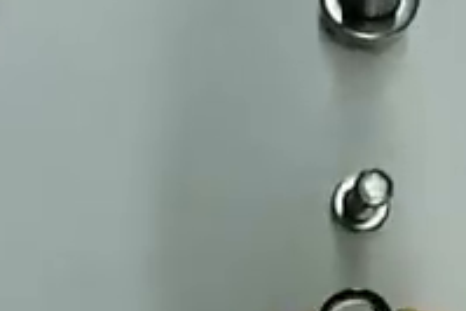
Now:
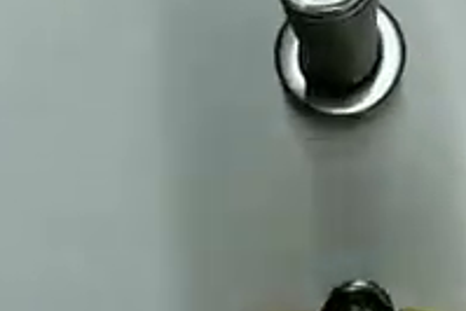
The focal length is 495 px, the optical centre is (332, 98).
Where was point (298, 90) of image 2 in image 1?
[334, 14]
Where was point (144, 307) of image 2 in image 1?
[168, 191]
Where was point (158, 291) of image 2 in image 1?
[184, 176]
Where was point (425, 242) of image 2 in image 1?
[418, 157]
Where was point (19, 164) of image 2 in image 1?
[73, 61]
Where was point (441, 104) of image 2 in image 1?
[442, 52]
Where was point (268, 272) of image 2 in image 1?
[285, 167]
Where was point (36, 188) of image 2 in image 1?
[85, 82]
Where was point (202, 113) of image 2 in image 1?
[248, 34]
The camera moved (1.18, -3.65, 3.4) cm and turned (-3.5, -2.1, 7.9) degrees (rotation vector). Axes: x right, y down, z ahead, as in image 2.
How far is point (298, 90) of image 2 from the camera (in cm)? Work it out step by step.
Match in image 1: (334, 14)
Lens distortion: small
Without the rotation = (334, 14) rotated by (3.5, 2.1, -7.9) degrees = (338, -18)
Parallax in y = -18 - 90 = -108 px
Pixels from centre = -18 - 98 = -116 px
Depth = (focal length * move down - pixels from centre * move ahead) / parallax = (495 * (-3.65) - (-116) * 3.4) / (-108) = (-1806.75 - (-394.4)) / (-108) = -1412.35 / (-108) = 13.1 cm
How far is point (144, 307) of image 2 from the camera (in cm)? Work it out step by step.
Match in image 1: (168, 191)
Lens distortion: too large to triangulate
Depth: about 14.0 cm
